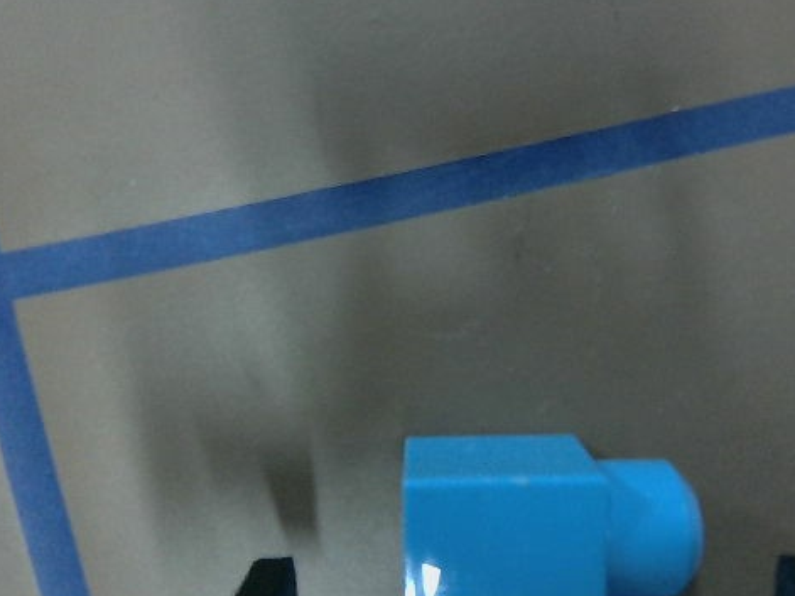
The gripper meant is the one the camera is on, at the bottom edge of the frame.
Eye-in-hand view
**in gripper-cam coordinates, is the light blue block located at <510, 558> an up move or a down move?**
Up.

**How much distance separates the camera from the light blue block located at <510, 558>? Answer in cm. No need to be exact. Spell it out.**
Fourteen centimetres.

